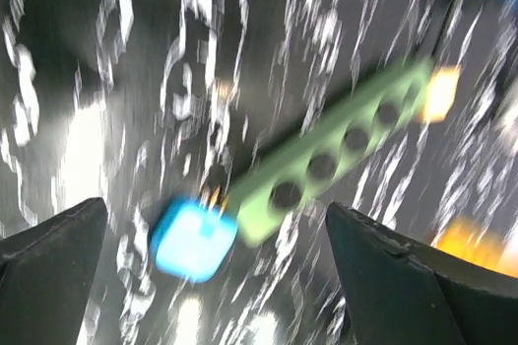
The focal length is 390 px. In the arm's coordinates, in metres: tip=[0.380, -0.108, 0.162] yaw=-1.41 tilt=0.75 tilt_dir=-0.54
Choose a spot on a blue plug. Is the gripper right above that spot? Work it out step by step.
Blue plug: pixel (193, 237)
Going straight down, the gripper lands at: (109, 128)
Error right in the image: about 0.057 m
Error up in the image: about -0.094 m
Image right, in the arm's axes = (cos(yaw), sin(yaw)) = (cos(-1.41), sin(-1.41)) = (0.160, -0.987)
Image up, in the arm's axes = (-sin(yaw), cos(yaw)) = (0.987, 0.160)
Move = error right * image right + error up * image up = 0.057 * (0.160, -0.987) + (-0.094) * (0.987, 0.160) = (-0.084, -0.071) m
Goal = tip + move = (0.380, -0.108) + (-0.084, -0.071) = (0.296, -0.179) m
Distance to move = sqrt((-0.084)^2 + (-0.071)^2) = 0.110 m
Lined up (within 0.02 m)? 0.110 >= 0.02, so no
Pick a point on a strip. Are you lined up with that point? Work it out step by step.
Strip: pixel (339, 151)
Going straight down, the gripper lands at: (109, 128)
Error right in the image: about 0.199 m
Error up in the image: about -0.037 m
Image right, in the arm's axes = (cos(yaw), sin(yaw)) = (cos(-1.41), sin(-1.41)) = (0.160, -0.987)
Image up, in the arm's axes = (-sin(yaw), cos(yaw)) = (0.987, 0.160)
Move = error right * image right + error up * image up = 0.199 * (0.160, -0.987) + (-0.037) * (0.987, 0.160) = (-0.005, -0.202) m
Goal = tip + move = (0.380, -0.108) + (-0.005, -0.202) = (0.375, -0.310) m
Distance to move = sqrt((-0.005)^2 + (-0.202)^2) = 0.202 m
Lined up (within 0.02 m)? 0.202 >= 0.02, so no
